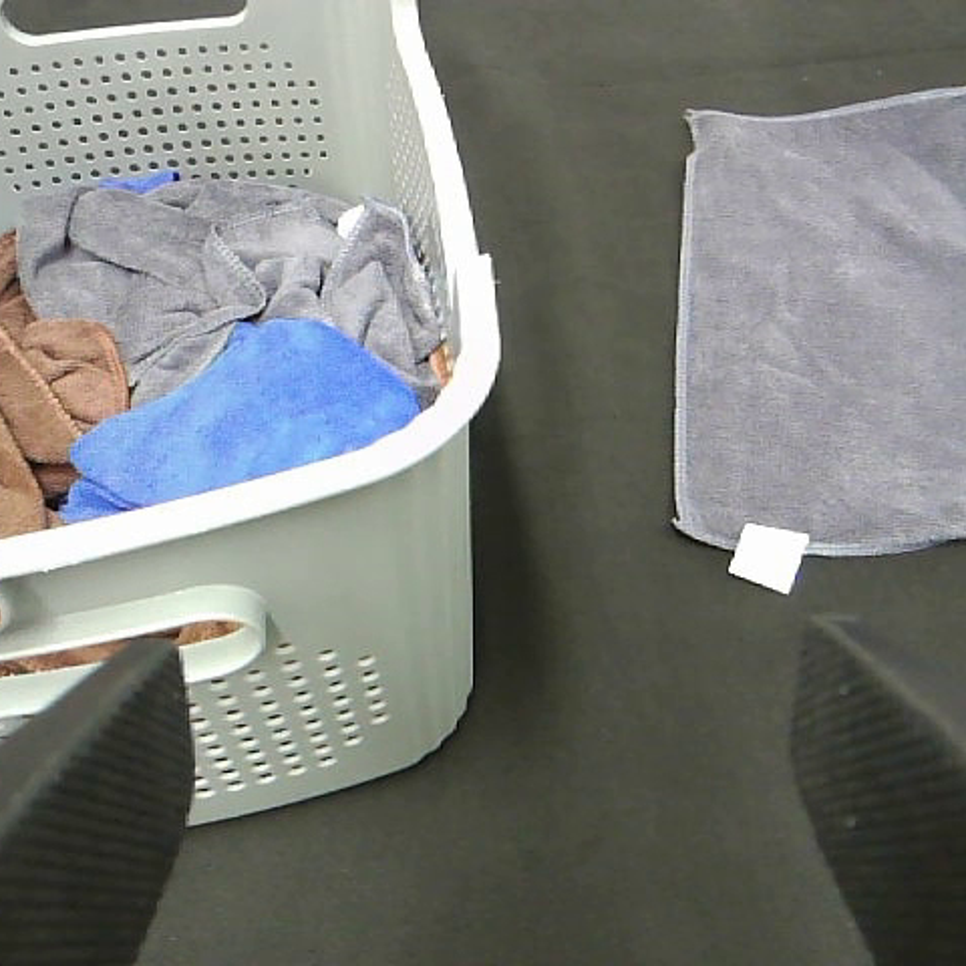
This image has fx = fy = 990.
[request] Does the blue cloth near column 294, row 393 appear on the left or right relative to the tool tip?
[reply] Left
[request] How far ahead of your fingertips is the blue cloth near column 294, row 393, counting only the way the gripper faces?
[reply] 29.5 cm
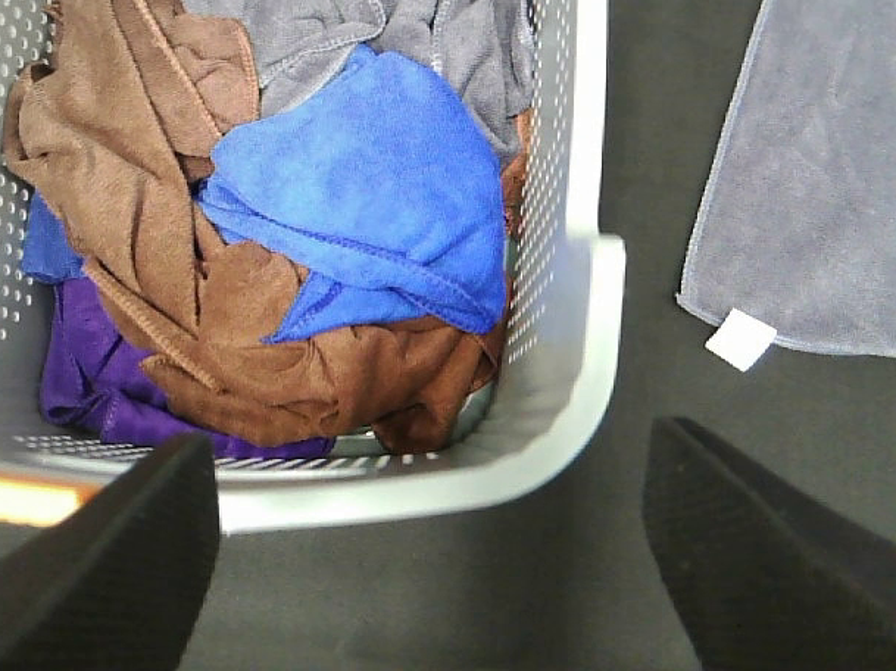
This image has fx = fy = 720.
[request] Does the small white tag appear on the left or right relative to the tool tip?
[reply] Right
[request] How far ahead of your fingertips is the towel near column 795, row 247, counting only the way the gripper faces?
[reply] 29.2 cm
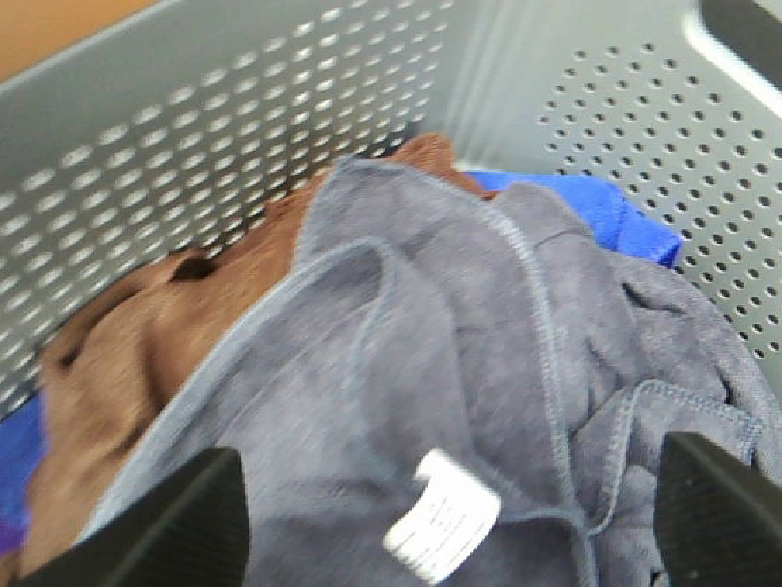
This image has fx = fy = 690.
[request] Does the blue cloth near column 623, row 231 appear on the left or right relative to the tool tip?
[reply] Right
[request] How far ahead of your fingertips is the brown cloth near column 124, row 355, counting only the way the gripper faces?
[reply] 9.1 cm
